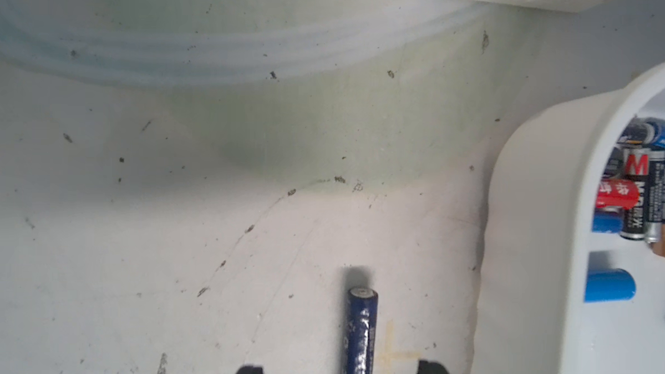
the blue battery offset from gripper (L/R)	0.7 centimeters to the right.
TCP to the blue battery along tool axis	4.2 centimeters.
